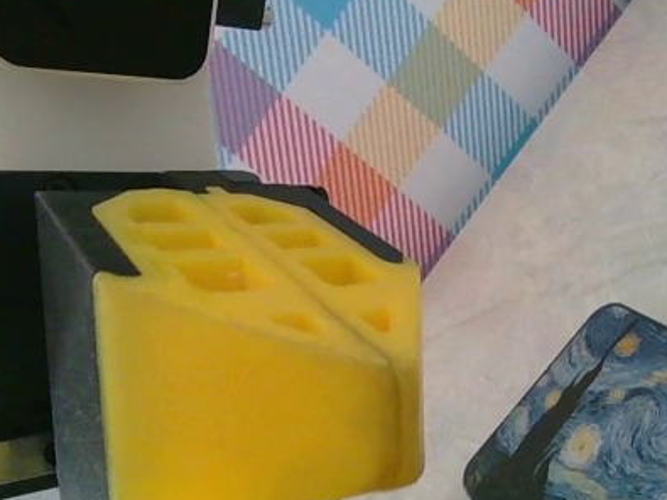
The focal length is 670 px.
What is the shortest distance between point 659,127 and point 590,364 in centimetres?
31.6

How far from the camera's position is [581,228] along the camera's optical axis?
0.561 metres

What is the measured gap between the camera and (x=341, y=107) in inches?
30.82

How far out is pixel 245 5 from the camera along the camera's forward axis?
14.4 cm

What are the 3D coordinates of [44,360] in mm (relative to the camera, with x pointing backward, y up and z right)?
(-125, -21, -55)

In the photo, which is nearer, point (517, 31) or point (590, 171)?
point (590, 171)

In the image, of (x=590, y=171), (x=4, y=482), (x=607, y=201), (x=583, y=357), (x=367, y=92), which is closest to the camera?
(x=4, y=482)

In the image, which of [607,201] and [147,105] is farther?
[607,201]

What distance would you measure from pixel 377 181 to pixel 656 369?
0.535m

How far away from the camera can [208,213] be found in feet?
0.355

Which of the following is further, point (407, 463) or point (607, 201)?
point (607, 201)

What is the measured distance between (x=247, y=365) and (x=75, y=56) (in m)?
0.080

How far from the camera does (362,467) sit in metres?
0.074

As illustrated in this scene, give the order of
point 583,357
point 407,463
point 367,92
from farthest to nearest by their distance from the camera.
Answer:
point 367,92
point 583,357
point 407,463

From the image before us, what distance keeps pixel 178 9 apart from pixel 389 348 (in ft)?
0.287

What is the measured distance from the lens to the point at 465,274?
0.690m

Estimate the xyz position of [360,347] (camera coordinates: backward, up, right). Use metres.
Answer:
(-0.076, -0.011, 0.003)

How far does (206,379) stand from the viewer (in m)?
0.076

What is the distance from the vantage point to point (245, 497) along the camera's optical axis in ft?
0.251

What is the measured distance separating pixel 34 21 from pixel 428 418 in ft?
1.661

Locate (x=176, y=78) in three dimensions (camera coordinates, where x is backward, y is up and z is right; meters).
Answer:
(-0.138, 0.035, -0.032)

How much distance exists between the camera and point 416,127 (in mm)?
807

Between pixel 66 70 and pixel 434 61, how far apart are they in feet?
2.366
